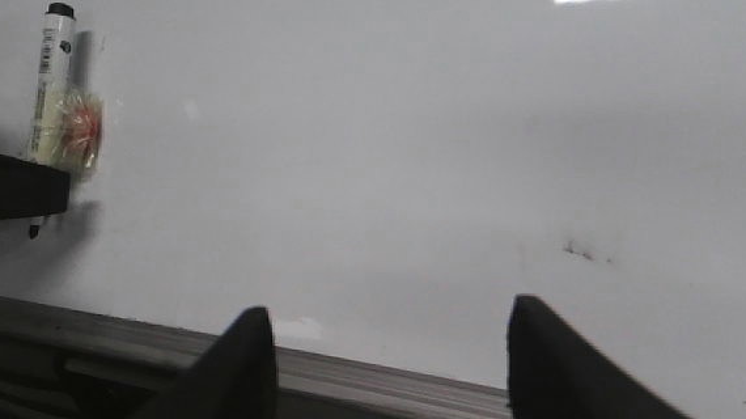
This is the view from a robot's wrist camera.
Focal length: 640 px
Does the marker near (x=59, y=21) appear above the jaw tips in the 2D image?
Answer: Yes
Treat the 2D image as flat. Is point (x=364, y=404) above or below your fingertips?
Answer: Below
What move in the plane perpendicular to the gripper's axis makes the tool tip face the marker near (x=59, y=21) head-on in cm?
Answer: Left: 18.4 centimetres and up: 2.3 centimetres
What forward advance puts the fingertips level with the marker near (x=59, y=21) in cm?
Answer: 27.7 centimetres
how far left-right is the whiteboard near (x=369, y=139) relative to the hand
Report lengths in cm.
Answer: Left: 0.8 centimetres
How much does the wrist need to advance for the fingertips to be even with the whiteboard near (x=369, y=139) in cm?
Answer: 18.6 centimetres
